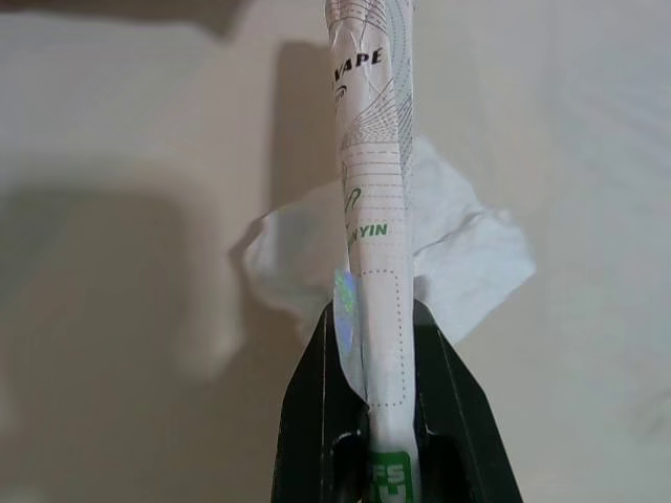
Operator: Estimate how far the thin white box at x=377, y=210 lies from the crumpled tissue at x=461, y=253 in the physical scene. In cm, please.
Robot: 5.1 cm
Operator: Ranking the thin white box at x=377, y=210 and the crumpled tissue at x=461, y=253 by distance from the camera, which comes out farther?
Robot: The crumpled tissue
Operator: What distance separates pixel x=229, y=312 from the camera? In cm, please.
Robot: 12.3 cm
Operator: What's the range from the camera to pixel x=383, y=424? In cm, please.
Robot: 6.5 cm
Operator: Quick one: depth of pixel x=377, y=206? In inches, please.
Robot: 3.0 in
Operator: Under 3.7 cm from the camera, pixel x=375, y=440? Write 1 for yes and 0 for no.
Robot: 0
